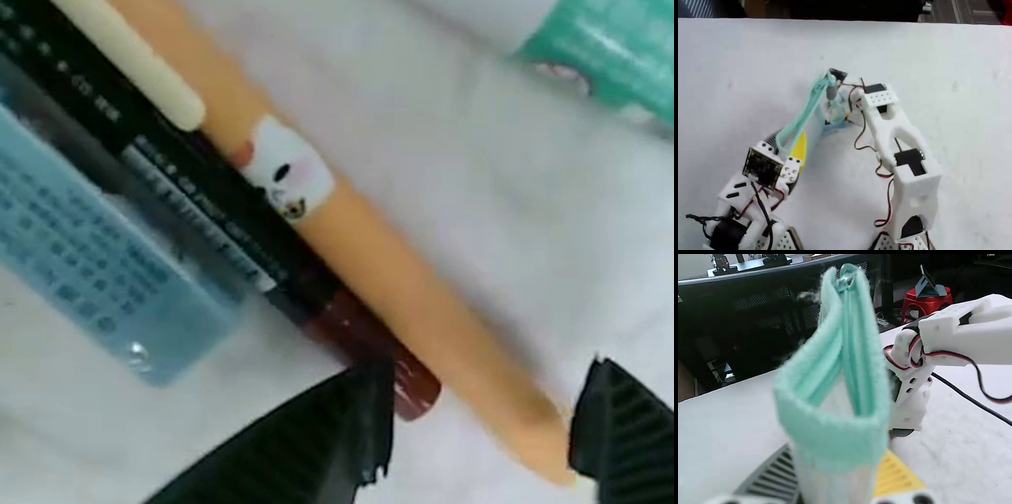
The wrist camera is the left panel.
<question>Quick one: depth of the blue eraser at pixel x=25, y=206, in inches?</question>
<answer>Close to 4.3 in.</answer>
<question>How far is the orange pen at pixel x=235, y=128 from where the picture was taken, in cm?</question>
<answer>I'd estimate 11.2 cm.</answer>
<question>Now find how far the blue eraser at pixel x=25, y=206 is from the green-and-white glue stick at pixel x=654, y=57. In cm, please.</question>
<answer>Around 8.6 cm.</answer>
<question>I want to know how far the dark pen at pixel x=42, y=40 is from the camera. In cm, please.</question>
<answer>10.9 cm.</answer>
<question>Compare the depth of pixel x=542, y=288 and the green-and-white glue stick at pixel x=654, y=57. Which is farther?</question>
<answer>That would be pixel x=542, y=288.</answer>
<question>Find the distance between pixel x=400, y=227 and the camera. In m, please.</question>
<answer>Somewhere near 0.126 m.</answer>
